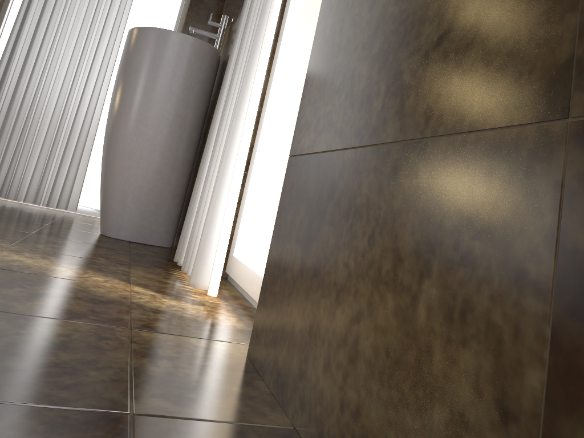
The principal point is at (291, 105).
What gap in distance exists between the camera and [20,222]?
193cm

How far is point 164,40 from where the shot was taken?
83.0 inches

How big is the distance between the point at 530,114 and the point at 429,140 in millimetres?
131

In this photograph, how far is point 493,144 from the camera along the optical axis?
1.33 feet

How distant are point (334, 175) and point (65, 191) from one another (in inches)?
91.1

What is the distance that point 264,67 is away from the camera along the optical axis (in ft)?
4.27

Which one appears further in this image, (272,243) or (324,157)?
(272,243)

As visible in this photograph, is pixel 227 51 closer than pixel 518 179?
No

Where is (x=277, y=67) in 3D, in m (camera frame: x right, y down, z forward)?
(-0.05, -0.13, 1.71)

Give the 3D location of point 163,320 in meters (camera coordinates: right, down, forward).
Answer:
(-0.25, 0.42, 0.97)

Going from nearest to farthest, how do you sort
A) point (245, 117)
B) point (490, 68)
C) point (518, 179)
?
1. point (518, 179)
2. point (490, 68)
3. point (245, 117)

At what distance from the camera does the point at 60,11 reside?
2780 mm

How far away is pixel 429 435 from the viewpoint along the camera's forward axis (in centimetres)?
39

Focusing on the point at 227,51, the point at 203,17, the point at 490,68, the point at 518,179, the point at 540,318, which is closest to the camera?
the point at 540,318

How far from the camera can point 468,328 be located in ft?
1.24

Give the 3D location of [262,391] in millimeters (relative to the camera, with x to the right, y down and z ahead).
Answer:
(-43, 412, 710)

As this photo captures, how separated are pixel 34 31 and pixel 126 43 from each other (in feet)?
2.73

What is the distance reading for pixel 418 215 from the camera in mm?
481

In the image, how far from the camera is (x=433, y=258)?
0.44m

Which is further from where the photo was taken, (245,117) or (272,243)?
(245,117)

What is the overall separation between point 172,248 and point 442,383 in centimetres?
192

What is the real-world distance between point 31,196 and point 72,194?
20cm

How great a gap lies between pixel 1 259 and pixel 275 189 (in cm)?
85
